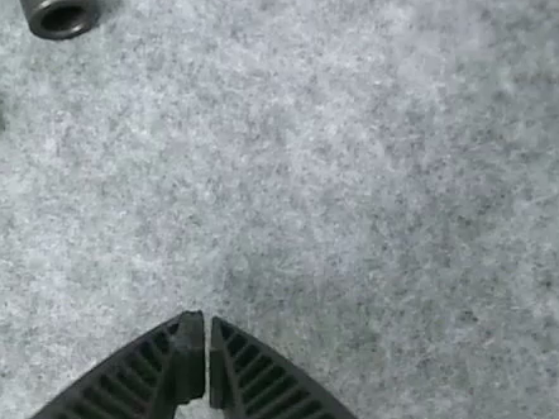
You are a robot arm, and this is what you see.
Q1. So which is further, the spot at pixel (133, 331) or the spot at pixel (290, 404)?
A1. The spot at pixel (133, 331).

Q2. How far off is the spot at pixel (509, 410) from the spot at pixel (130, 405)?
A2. Around 89 mm.

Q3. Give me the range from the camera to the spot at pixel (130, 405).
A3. Around 98 mm.

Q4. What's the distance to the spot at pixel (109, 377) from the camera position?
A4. Around 100 mm.

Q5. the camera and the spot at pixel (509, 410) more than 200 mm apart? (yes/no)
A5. No.

